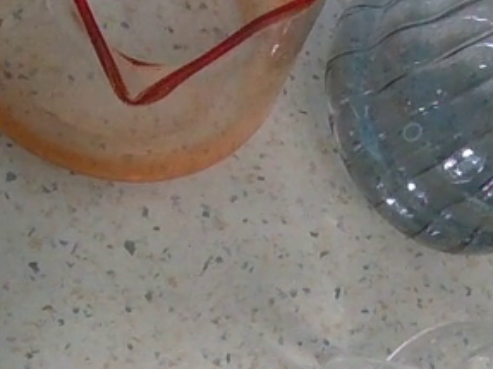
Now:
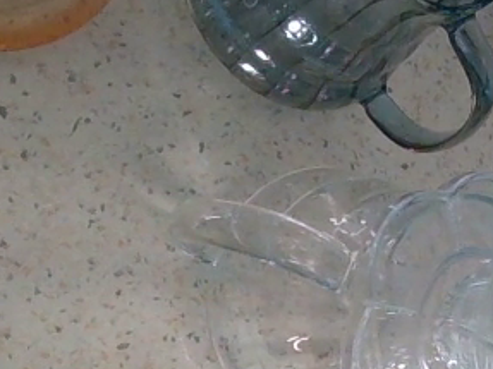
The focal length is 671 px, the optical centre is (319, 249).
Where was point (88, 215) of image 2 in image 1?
[212, 367]
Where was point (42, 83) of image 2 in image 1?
[175, 217]
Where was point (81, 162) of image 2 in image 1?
[209, 305]
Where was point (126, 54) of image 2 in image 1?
[264, 188]
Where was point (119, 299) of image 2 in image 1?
out of view
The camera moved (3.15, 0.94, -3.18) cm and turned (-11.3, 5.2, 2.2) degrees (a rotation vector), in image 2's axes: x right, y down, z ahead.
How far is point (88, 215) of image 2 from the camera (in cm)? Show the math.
In image 1: (212, 367)
Lens distortion: small
With the camera's turn undone = (212, 367) rotated by (11.3, -5.2, -2.2) degrees = (153, 240)
Disparity in x = 153 - 88 = 65 px
Pixels from centre = 153 - 319 = -166 px
Depth = (focal length · move right - pixels from centre · move ahead) / disparity = (671 · 3.15 - (-166) · (-3.18)) / 65 = (2113.65 - 527.88) / 65 = 1585.77 / 65 = 24.4 cm
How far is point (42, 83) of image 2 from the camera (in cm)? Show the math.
In image 1: (175, 217)
Lens distortion: small
With the camera's turn undone = (175, 217) rotated by (11.3, -5.2, -2.2) degrees = (101, 86)
Disparity in x = 101 - 42 = 59 px
Pixels from centre = 101 - 319 = -218 px
Depth = (focal length · move right - pixels from centre · move ahead) / disparity = (671 · 3.15 - (-218) · (-3.18)) / 59 = (2113.65 - 693.24) / 59 = 1420.41 / 59 = 24.1 cm
